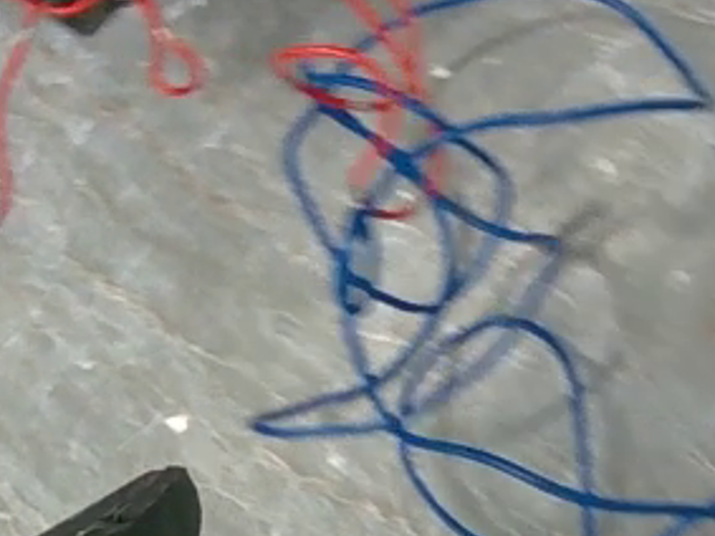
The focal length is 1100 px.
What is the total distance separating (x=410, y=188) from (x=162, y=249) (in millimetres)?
63

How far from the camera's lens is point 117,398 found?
0.259 m

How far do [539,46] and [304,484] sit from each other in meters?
0.103

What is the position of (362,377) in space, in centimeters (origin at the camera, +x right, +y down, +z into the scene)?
(0.2, 2.3, 23.0)

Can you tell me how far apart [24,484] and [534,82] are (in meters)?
0.154

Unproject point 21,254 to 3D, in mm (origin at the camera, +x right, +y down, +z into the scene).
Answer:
(-80, -3, 277)

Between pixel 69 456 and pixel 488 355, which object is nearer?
pixel 488 355

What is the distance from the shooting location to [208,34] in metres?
0.257

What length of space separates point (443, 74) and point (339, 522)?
9.5 centimetres

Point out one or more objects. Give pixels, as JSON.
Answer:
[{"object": "thin blue wire", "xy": [450, 236]}]

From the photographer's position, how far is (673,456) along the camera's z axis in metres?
0.197

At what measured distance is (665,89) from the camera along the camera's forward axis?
0.206 meters

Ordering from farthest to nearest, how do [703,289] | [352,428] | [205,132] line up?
[205,132] → [352,428] → [703,289]

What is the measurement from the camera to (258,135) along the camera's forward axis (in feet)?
0.813

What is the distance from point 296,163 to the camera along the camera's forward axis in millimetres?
242

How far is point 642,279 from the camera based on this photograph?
0.204 meters

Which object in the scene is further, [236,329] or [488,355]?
[236,329]

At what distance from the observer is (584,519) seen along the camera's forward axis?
0.670ft
